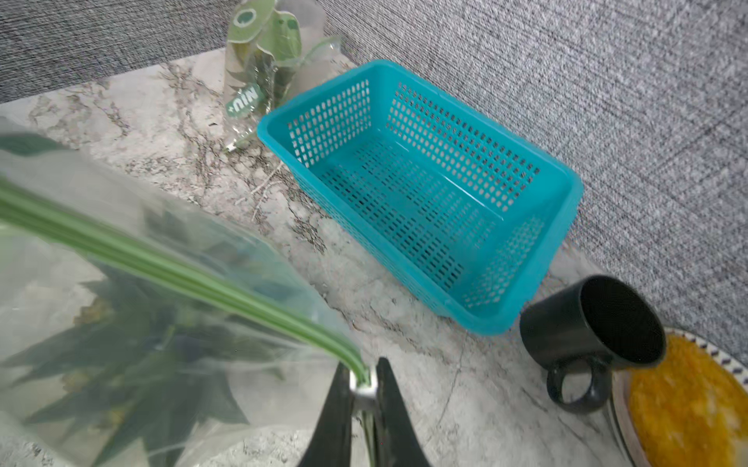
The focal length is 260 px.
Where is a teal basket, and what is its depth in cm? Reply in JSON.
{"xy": [456, 201], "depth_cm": 43.3}
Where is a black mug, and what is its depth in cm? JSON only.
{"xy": [565, 320], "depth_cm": 26.8}
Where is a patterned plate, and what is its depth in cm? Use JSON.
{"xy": [624, 432], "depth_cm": 26.9}
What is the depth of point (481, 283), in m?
0.325
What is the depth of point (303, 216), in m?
0.395
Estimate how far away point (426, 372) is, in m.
0.301
